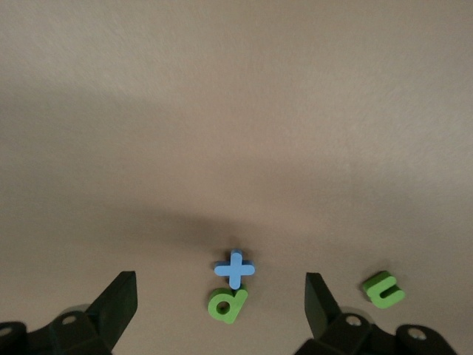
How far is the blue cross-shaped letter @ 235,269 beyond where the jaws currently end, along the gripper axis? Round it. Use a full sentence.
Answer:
Projected onto the approach axis, the distance from the fingertips to the blue cross-shaped letter @ 235,269 comes to 0.05 m.
